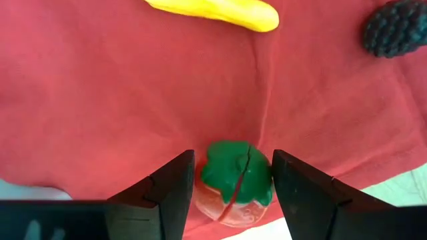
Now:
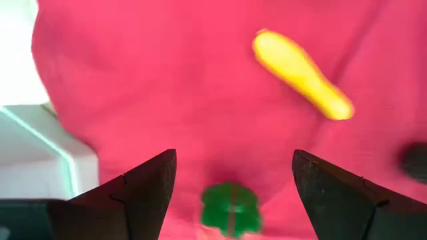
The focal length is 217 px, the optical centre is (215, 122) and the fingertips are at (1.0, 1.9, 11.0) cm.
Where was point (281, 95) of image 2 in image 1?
[194, 33]
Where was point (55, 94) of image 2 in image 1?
out of view
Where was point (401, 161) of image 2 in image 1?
[362, 39]
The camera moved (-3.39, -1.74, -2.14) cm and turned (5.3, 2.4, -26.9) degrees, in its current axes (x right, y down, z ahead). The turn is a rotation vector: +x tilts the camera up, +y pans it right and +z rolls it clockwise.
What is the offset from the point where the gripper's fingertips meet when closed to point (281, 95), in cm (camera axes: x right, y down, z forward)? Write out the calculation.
Same point in image 1: (194, 33)
Lens distortion: small
Without the rotation = (194, 33) rotated by (-5.3, -2.4, 26.9) degrees = (223, 53)
Shift in x = 223 - 281 = -58 px
Pixels from centre = 223 - 215 = 8 px
Depth = (focal length * move right - pixels from centre * move ahead) / shift = (217 * (-3.39) - 8 * (-2.14)) / (-58) = (-735.63 - (-17.12)) / (-58) = -718.51 / (-58) = 12.4 cm
Right of the camera = (x - centre x) * depth / focal length = (281 - 215) * 12.4 / 217 = 3.8 cm
Down from the camera = (y - centre y) * depth / focal length = (95 - 122) * 12.4 / 217 = -1.5 cm
Offset = (right, down, depth) - fingertips = (3.8, -1.5, 12.4) - (1.0, 1.9, 11.0) = (2.8, -3.4, 1.4) cm
If I closed now, would that point be between the fingertips? no
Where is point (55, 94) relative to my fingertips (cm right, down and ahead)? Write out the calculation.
Same point in image 1: out of view, so can't triangulate
Depth by eye ≈ 14.5 cm
Right of the camera ≈ -10.9 cm
Down from the camera ≈ -1.9 cm
Offset = (right, down, depth) - fingertips = (-10.9, -1.9, 14.5) - (1.0, 1.9, 11.0) = (-11.9, -3.8, 3.5) cm
If I closed now, would that point be between the fingertips? no
